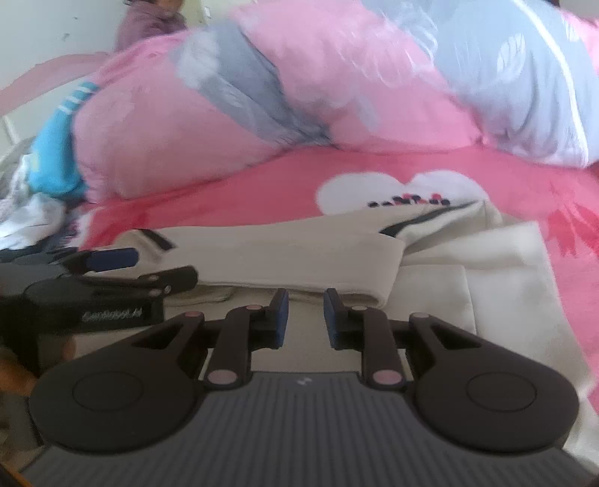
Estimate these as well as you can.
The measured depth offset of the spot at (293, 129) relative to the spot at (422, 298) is 25.6 cm.
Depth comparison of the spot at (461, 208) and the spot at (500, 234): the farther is the spot at (461, 208).
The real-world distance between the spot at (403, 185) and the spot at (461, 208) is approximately 8.9 cm.
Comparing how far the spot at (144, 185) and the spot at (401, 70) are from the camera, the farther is the spot at (144, 185).
